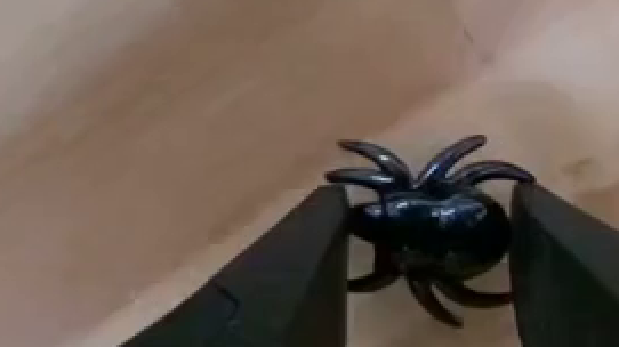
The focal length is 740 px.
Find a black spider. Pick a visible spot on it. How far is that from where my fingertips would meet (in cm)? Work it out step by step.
Where the fingertips would meet: pixel (440, 214), depth ~ 10.9 cm
Black spider: pixel (437, 227), depth ~ 10.3 cm
Forward = object depth - fingertip depth = 10.3 - 10.9 = -0.6 cm
Right of the fingertips ~ -0.1 cm
Down from the fingertips ~ 0.1 cm
Distance = sqrt(forward**2 + right**2 + down**2) = sqrt((-0.6)**2 + (-0.1)**2 + 0.1**2) = 0.6 cm
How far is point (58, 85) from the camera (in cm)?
11.3
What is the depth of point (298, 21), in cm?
11.2
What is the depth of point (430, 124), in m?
0.114
